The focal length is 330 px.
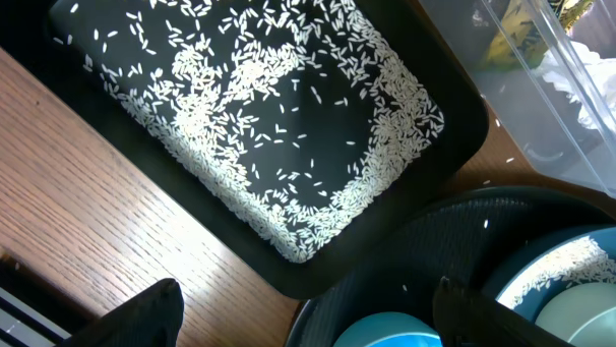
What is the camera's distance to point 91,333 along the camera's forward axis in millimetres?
62

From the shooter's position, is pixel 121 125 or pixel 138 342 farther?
pixel 121 125

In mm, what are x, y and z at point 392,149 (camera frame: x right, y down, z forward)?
(65, -19, 252)

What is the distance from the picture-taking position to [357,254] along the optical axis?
0.236 m

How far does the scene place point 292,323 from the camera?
0.266m

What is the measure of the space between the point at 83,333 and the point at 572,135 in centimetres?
24.8

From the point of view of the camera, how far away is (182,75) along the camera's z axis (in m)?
0.226

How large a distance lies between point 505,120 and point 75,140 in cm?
31.9

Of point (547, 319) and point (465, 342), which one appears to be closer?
point (465, 342)

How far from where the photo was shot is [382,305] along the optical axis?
0.897ft

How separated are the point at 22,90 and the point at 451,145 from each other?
30.3 centimetres

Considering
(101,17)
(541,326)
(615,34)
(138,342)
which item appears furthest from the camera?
(541,326)

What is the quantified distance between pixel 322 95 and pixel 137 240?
0.177 meters

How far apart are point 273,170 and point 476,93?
0.497 feet

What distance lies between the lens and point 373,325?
260 millimetres

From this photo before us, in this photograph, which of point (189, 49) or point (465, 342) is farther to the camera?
point (189, 49)

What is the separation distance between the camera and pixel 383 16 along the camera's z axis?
231mm

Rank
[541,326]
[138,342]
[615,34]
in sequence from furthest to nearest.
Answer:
[541,326]
[615,34]
[138,342]

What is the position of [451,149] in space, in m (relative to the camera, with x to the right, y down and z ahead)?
(0.107, -0.018, 0.244)

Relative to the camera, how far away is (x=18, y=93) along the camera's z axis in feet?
0.728

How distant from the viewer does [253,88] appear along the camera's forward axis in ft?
0.763

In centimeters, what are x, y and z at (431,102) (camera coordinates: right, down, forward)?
(9.3, -5.4, 24.8)

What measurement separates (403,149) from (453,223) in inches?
2.99
